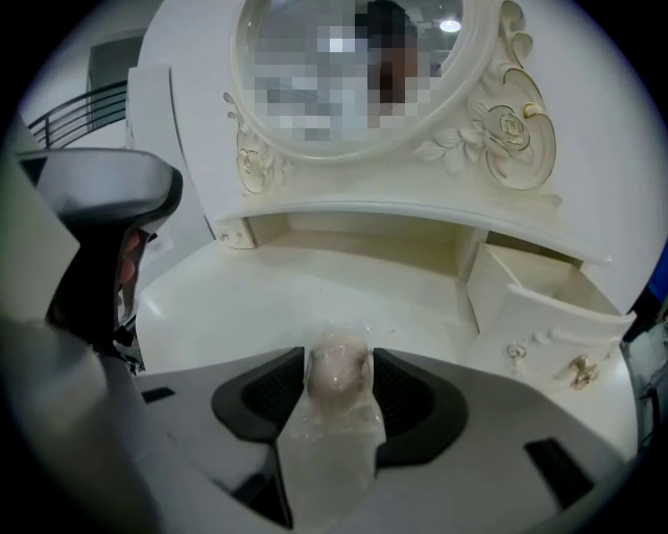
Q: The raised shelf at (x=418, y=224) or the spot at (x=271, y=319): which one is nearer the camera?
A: The nearer one is the spot at (x=271, y=319).
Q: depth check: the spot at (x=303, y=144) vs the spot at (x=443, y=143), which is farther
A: Farther: the spot at (x=303, y=144)
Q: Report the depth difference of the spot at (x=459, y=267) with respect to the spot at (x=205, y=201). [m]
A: Around -0.492 m, I think.
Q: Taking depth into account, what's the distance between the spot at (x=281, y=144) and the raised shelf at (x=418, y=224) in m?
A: About 0.306 m.
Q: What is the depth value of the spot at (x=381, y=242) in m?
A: Looks like 0.264 m.
